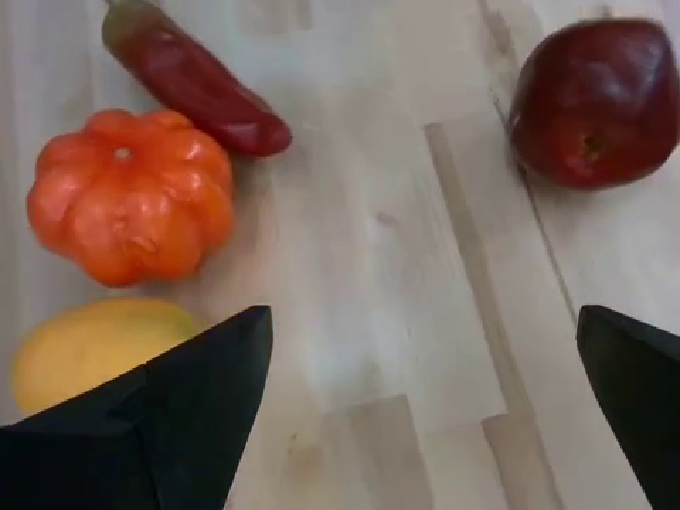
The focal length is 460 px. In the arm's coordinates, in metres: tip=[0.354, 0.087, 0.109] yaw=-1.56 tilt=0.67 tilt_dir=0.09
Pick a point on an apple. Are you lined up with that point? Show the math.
Apple: pixel (598, 105)
Spot straight below the gripper: (431, 364)
Error right in the image ≈ 0.067 m
Error up in the image ≈ 0.096 m
Image right, in the arm's axes = (cos(yaw), sin(yaw)) = (cos(-1.56), sin(-1.56)) = (0.011, -1.000)
Image up, in the arm's axes = (-sin(yaw), cos(yaw)) = (1.000, 0.011)
Move = error right × image right + error up × image up = 0.067 × (0.011, -1.000) + 0.096 × (1.000, 0.011) = (0.097, -0.066) m
Goal = tip + move = (0.354, 0.087) + (0.097, -0.066) = (0.451, 0.021) m
Distance to move = √(0.097² + (-0.066)²) = 0.117 m
Lined up (within 0.02 m)? 0.117 ≥ 0.02, so no
